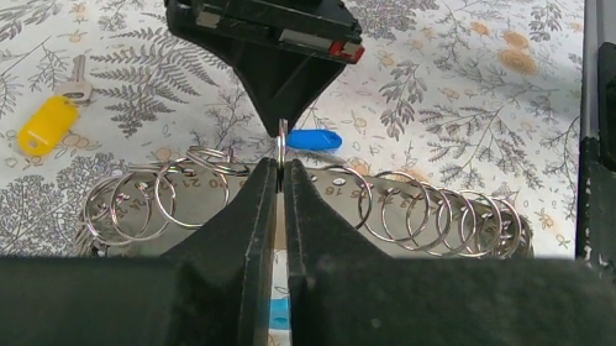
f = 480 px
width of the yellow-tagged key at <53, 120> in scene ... 0.022 m.
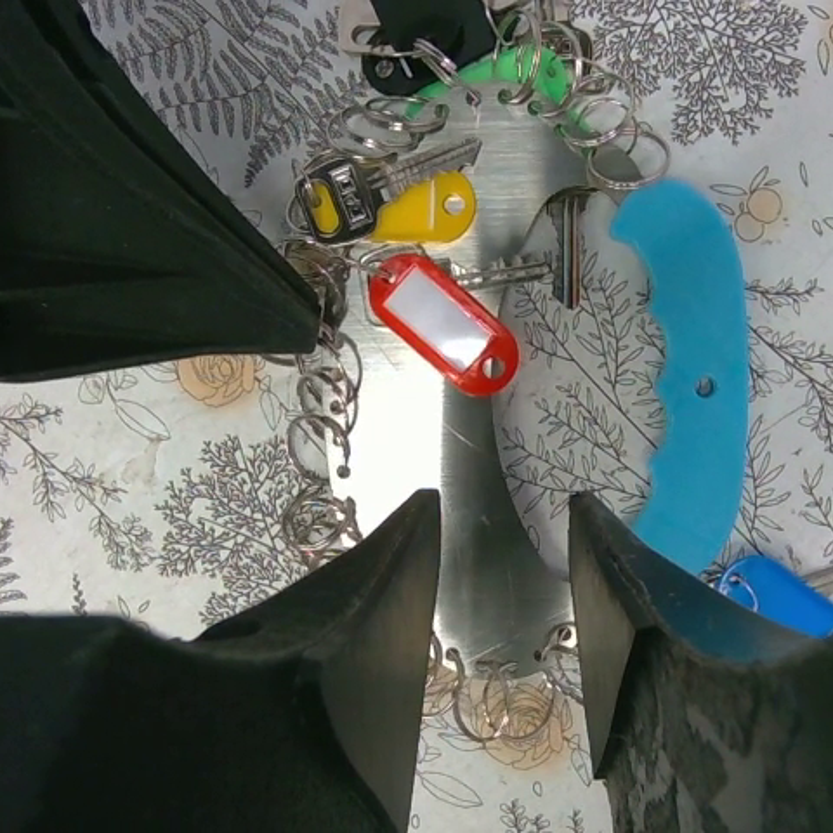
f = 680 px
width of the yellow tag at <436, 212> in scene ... 0.017 m.
